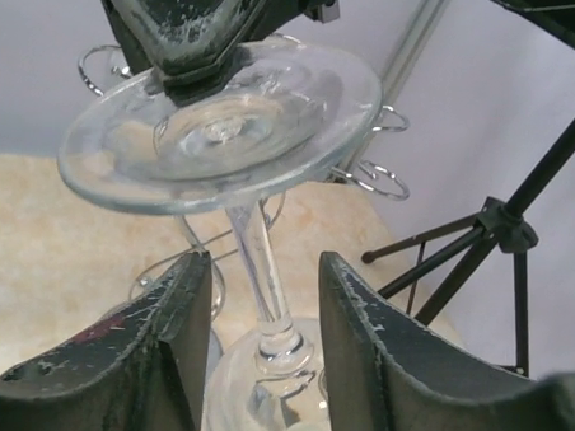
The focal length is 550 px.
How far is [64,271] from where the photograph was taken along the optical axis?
628mm

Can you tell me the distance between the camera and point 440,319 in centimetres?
82.7

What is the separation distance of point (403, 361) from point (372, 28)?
0.864 metres

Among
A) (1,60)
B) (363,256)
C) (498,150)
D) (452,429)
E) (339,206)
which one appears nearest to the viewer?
(452,429)

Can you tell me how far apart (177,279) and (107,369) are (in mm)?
48

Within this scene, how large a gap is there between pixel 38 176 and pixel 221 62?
673mm

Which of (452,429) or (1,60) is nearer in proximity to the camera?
(452,429)

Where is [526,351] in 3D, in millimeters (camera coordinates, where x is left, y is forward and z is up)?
(-253, 593, -144)

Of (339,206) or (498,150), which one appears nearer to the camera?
(498,150)

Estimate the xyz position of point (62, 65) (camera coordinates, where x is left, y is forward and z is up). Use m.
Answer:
(0.308, 0.736, 0.206)

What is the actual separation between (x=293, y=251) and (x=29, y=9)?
0.477 metres

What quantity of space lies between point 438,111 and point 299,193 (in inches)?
10.33

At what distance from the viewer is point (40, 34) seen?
69.7 cm

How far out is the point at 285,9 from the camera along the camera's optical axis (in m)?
0.179

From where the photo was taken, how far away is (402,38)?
2.964 feet

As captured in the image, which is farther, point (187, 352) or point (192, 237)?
point (192, 237)

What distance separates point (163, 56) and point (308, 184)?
2.775ft

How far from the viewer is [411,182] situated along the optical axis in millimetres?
916

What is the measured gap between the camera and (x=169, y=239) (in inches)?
28.81

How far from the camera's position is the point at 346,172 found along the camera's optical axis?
105.4 centimetres

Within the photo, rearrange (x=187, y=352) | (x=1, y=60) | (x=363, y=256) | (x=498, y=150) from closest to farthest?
1. (x=187, y=352)
2. (x=1, y=60)
3. (x=498, y=150)
4. (x=363, y=256)

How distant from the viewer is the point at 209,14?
13.8cm

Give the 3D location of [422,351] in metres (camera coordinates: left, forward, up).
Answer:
(-0.021, 0.085, -0.021)
